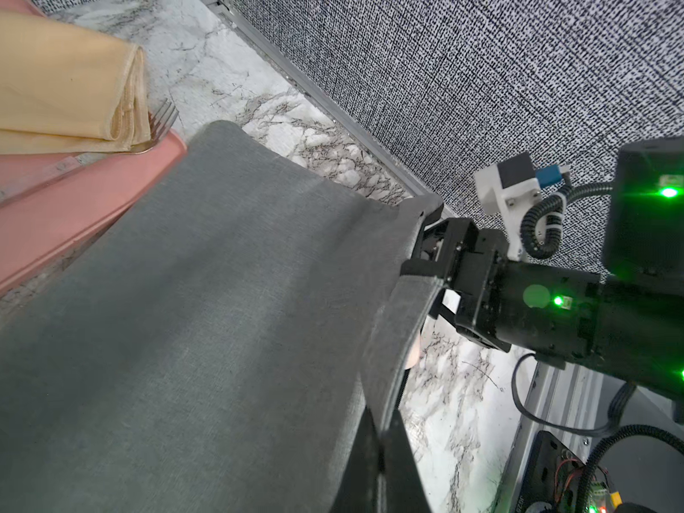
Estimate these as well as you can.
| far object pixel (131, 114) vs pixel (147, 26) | pixel (147, 26) |
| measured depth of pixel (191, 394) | 23.5 centimeters |
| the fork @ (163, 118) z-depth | 32.5 centimeters |
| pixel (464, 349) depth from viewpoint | 33.7 centimeters |
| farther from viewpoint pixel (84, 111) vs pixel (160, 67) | pixel (160, 67) |
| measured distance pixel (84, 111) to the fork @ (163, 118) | 6.1 centimeters |
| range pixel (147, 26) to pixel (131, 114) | 14.0 centimeters |
